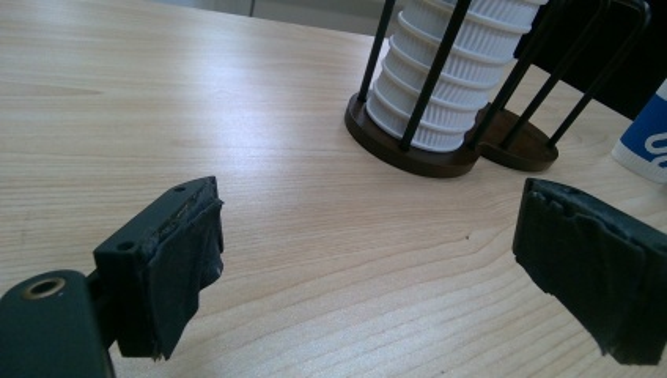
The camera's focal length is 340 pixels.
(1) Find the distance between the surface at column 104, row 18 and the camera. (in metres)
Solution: 0.286 m.
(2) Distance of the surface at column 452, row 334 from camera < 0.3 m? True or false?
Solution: True.
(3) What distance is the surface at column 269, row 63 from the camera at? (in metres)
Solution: 0.306 m.
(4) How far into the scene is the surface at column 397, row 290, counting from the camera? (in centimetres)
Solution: 15.3 cm.
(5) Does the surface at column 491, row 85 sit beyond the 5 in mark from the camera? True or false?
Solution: True.
